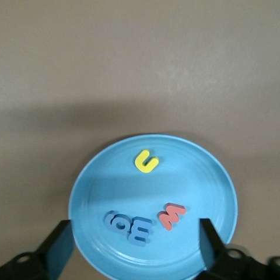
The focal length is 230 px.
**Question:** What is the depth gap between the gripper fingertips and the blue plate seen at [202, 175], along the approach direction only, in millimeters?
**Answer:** Estimated 104 mm.

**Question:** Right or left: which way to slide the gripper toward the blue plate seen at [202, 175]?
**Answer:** Right for the blue plate seen at [202, 175].

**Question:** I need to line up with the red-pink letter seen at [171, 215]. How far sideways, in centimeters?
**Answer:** Should be 3.7 cm right.

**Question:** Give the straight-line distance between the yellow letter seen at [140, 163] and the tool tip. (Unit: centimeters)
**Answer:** 10.2 cm from the fingertips.

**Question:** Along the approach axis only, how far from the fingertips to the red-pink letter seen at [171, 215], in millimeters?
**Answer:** About 108 mm along the axis.

